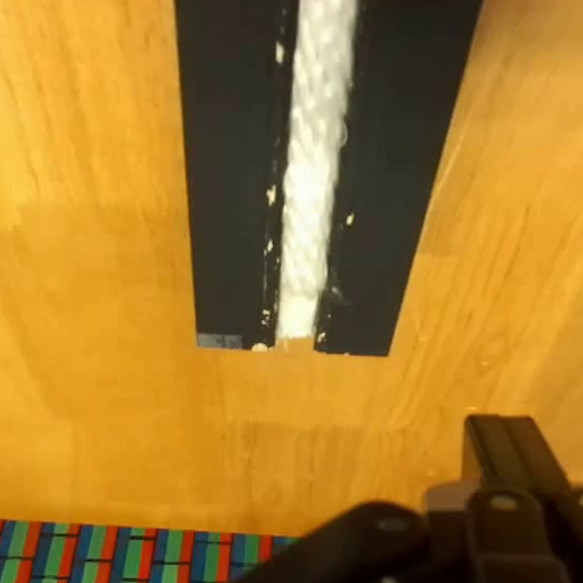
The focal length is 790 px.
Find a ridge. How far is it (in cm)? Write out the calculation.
Position in the image: (320, 121)
Edge pixels: (286, 162), (339, 168)
Size in the image = sqrt((339 - 286)**2 + (168 - 162)**2) = 53 px
Physical size ~ 1.4 cm
Distance from the camera = focal length * physical size / size in the image = 790 * 1.4 / 53 = 20.9 cm
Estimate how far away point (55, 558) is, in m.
0.815
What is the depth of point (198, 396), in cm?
40.9
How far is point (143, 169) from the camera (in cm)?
28.7
